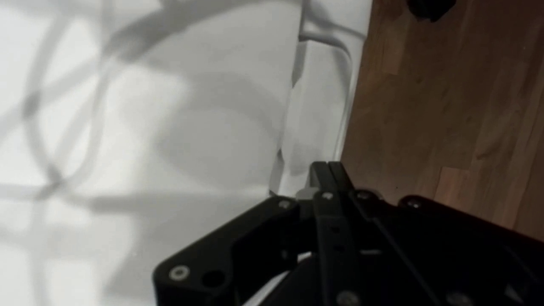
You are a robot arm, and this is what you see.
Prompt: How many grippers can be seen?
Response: There is one gripper.

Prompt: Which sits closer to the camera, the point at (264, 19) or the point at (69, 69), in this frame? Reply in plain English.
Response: Comparing the point at (264, 19) with the point at (69, 69), the nearer to the camera is the point at (69, 69).

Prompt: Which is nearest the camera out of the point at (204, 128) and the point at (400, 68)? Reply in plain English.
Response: Measured from the camera, the closer of the point at (204, 128) and the point at (400, 68) is the point at (204, 128).

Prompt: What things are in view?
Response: Black gripper, white surface, wooden surface, shadows

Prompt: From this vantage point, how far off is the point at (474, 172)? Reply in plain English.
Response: The point at (474, 172) has a depth from the camera of 95.5 centimetres.

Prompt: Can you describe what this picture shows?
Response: A black gripper reaches toward the edge of a white surface with shadows across it, beside a brown wooden surface.

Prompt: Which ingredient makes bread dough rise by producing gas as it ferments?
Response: Yeast

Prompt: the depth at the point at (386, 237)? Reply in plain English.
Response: The point at (386, 237) lies at roughly 9.7 centimetres from the camera.

